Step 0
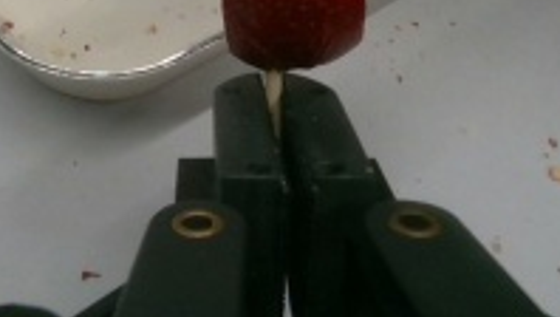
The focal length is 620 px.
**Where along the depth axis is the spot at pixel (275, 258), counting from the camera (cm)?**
About 8 cm from the camera.

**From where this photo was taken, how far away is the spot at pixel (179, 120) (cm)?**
I'd say 15 cm.

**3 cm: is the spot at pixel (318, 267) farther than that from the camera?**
Yes

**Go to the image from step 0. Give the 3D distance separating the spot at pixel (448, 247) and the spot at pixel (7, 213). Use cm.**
About 10 cm apart.

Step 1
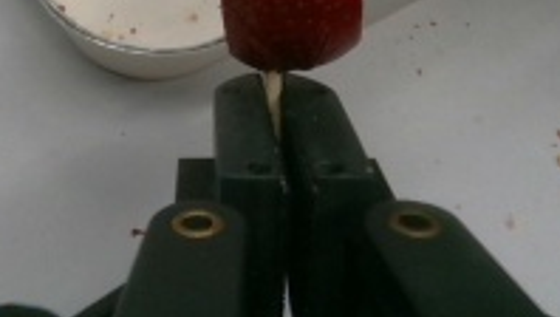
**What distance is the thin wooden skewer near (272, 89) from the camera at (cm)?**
9 cm or so.

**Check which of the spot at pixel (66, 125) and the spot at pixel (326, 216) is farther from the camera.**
The spot at pixel (66, 125).

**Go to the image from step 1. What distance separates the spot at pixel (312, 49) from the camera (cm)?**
Looks like 9 cm.

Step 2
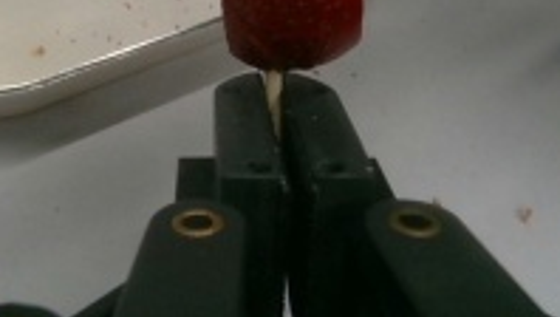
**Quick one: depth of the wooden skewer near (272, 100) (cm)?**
Estimated at 10 cm.

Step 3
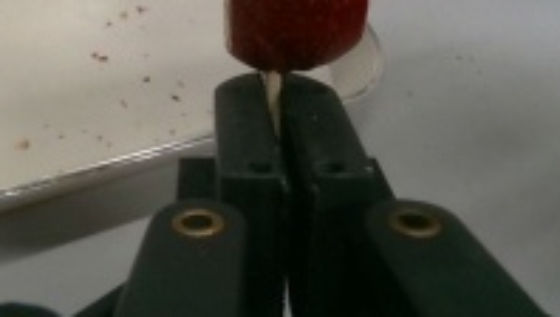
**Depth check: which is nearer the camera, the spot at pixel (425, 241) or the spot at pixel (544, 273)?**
Pretty sure it's the spot at pixel (425, 241).

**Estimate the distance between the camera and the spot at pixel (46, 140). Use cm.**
Roughly 14 cm.

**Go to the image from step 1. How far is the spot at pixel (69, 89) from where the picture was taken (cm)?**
That's 15 cm.

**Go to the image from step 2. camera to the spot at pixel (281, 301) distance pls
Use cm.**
It's 8 cm away.

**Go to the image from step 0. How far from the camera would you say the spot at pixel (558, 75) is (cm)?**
Close to 18 cm.

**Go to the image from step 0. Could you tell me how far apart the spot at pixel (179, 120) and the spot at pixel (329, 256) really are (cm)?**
Roughly 8 cm.

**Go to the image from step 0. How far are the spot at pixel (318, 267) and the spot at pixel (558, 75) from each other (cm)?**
roughly 13 cm

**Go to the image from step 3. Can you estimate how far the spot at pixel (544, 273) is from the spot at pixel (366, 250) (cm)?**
Looks like 13 cm.

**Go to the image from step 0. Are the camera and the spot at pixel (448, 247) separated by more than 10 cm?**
No

